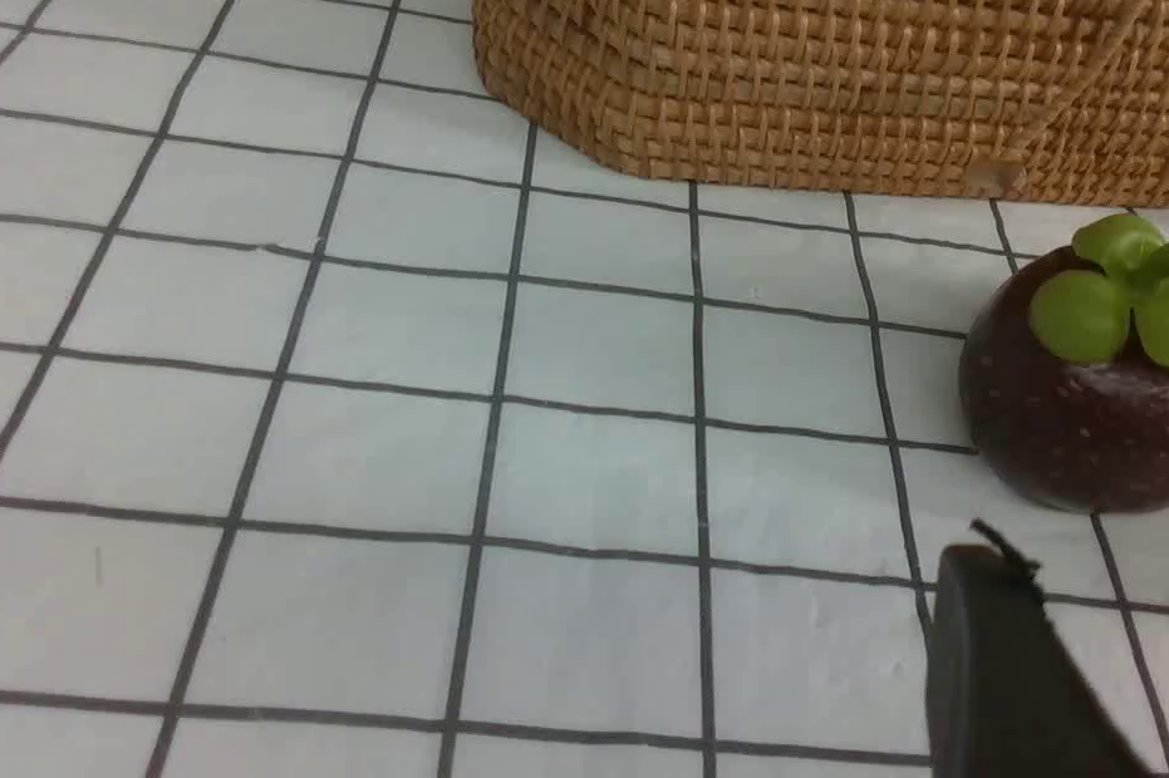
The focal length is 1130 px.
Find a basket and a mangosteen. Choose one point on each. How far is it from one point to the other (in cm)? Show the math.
Basket: pixel (983, 35), depth ≈ 31.3 cm
Mangosteen: pixel (1105, 378), depth ≈ 25.2 cm
Difference in the image plane ≈ 9.3 cm
Depth difference = 31.3 - 25.2 = 6.1 cm
Total distance = √(difference in the image plane² + depth difference²) = √(9.3² + 6.1²) = 11.1 cm
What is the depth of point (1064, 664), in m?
0.093
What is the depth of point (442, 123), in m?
0.336
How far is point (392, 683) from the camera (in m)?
0.216
